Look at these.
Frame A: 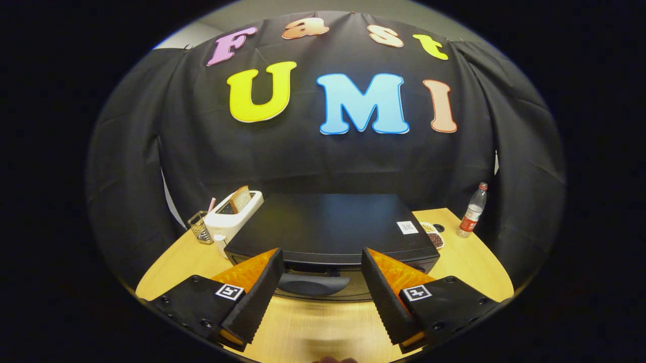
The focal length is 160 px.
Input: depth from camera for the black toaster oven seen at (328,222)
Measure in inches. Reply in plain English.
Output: About 11.0 in from the camera.
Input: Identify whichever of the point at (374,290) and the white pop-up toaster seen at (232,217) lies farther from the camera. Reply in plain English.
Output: The white pop-up toaster seen at (232,217), I'd say.
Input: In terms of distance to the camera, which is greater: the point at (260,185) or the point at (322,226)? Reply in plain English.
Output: My answer is the point at (260,185).
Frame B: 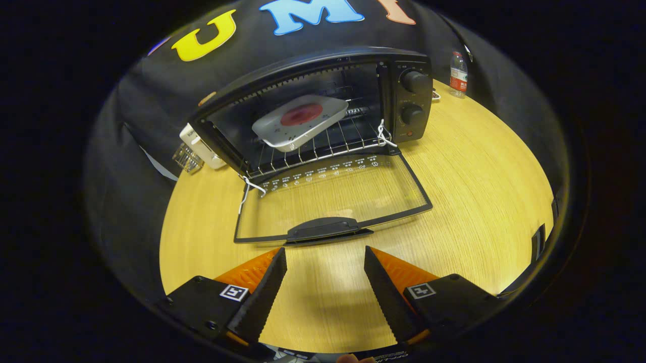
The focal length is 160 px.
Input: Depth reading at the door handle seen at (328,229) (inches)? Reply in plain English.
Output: Depth: 7.2 in.
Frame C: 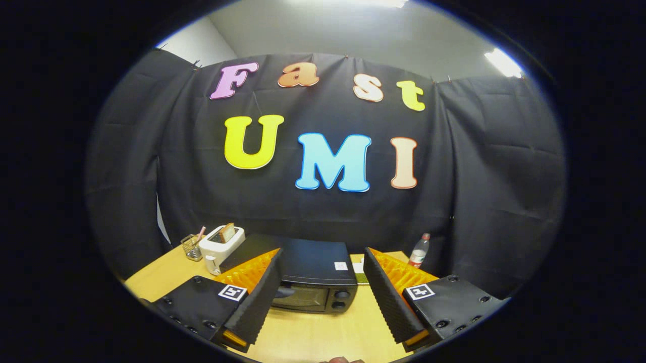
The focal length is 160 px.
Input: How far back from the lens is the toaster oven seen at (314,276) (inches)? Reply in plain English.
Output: It's roughly 11.8 in from the lens.
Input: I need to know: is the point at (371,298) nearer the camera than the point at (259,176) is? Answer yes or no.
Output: Yes.
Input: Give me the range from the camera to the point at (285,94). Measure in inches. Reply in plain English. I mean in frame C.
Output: The depth is 27.1 in.
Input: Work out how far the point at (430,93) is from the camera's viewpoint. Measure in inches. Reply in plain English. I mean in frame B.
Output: The camera is 6.2 in from the point at (430,93).
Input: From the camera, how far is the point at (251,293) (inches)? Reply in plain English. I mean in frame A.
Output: Roughly 2.4 in from the viewpoint.
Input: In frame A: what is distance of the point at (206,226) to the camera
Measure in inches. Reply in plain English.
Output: Somewhere near 11.5 in.
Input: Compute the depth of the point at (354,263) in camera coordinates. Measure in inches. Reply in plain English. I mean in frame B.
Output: It's 6.9 in away.
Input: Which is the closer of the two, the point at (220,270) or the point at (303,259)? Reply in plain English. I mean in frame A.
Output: The point at (303,259) is closer.
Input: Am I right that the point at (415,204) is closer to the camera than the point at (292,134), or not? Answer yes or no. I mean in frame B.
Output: Yes.
